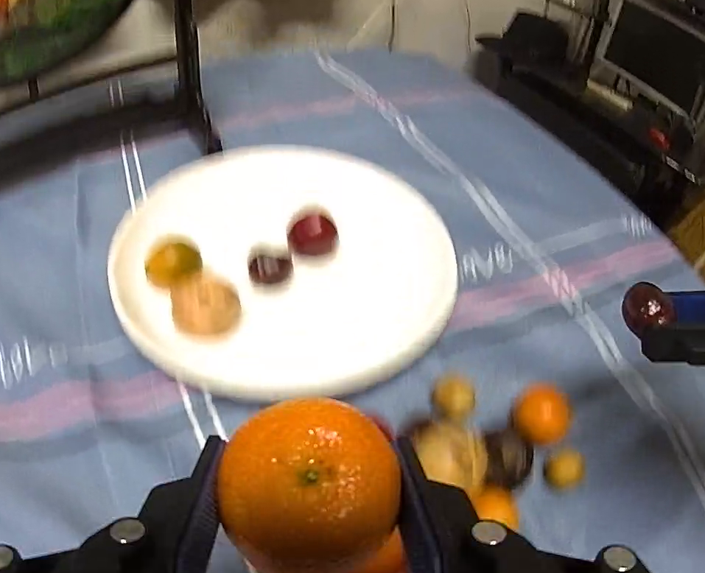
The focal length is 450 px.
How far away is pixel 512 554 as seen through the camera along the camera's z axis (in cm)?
6.7

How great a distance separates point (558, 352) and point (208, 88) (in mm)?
539

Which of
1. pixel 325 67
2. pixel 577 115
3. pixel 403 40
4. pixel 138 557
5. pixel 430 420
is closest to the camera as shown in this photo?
pixel 138 557

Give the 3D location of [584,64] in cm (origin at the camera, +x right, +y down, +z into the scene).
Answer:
(85.2, -81.5, 134.3)

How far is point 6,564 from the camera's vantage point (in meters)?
0.050

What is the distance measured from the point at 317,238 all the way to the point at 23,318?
23.9 cm

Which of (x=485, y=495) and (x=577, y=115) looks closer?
(x=485, y=495)

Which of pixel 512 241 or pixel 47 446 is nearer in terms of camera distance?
pixel 47 446

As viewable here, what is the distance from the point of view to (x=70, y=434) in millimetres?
231

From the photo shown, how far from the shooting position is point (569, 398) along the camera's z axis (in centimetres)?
29.8

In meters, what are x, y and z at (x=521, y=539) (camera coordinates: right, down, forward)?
(0.033, 0.046, 0.071)

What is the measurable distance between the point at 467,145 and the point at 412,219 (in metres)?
0.189

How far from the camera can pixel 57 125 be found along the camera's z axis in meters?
0.390

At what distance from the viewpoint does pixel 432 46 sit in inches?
49.69

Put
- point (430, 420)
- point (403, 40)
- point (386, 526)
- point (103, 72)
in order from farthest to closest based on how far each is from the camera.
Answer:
1. point (403, 40)
2. point (103, 72)
3. point (430, 420)
4. point (386, 526)

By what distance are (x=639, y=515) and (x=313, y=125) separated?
0.494 m

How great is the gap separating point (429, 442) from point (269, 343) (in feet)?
0.437

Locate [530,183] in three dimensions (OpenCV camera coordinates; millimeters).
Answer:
(201, -117, 473)

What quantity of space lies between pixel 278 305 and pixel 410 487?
9.40 inches

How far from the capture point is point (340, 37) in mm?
1133

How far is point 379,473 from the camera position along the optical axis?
0.305 ft

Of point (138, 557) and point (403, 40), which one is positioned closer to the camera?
point (138, 557)

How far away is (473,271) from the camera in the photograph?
372mm
